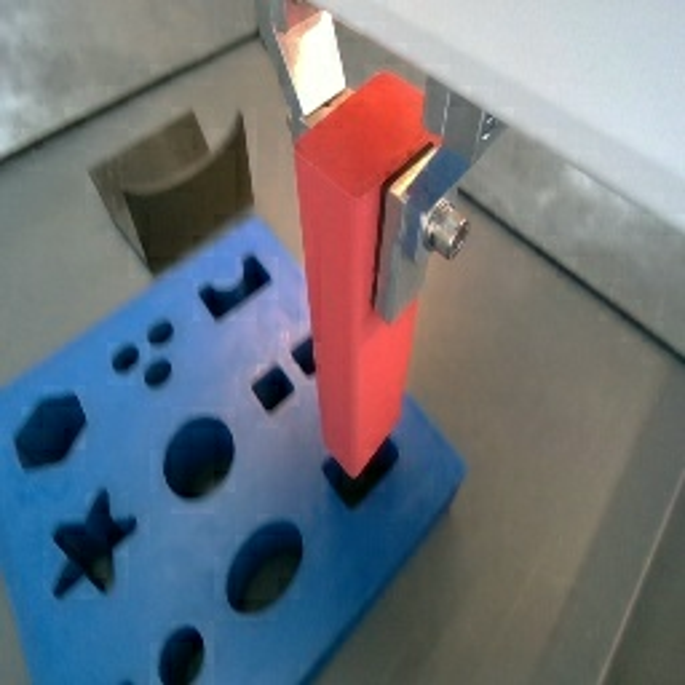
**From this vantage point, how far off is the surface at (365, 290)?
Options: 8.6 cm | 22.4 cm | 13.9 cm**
13.9 cm

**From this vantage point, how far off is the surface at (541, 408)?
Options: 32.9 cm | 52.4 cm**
32.9 cm

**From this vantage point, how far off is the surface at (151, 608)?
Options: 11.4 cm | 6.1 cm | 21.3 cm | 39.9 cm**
21.3 cm

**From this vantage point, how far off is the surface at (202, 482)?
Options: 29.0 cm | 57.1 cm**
29.0 cm

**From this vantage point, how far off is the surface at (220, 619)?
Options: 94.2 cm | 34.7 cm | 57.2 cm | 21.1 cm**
21.1 cm

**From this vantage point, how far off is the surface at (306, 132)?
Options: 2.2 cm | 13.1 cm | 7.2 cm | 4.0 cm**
13.1 cm

